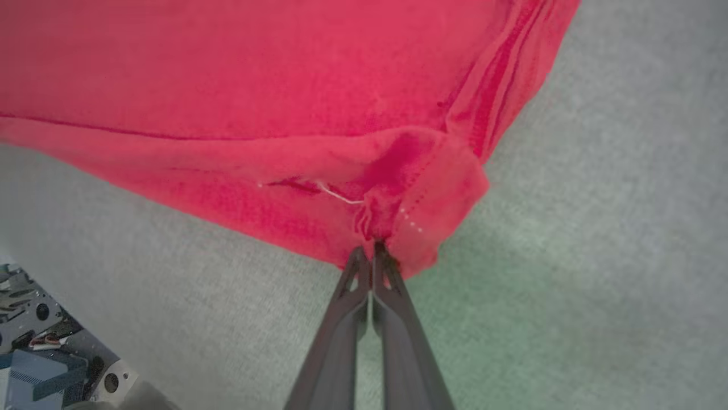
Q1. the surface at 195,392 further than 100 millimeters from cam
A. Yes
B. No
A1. A

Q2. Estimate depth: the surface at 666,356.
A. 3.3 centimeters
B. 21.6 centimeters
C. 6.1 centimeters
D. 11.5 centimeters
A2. D

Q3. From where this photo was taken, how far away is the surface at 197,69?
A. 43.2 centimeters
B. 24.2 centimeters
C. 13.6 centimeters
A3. C

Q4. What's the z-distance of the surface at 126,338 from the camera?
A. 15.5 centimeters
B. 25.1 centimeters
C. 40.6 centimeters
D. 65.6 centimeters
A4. A

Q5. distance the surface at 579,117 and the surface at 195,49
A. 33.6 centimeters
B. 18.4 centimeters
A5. B

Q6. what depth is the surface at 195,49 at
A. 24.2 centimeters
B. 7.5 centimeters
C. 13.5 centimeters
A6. C

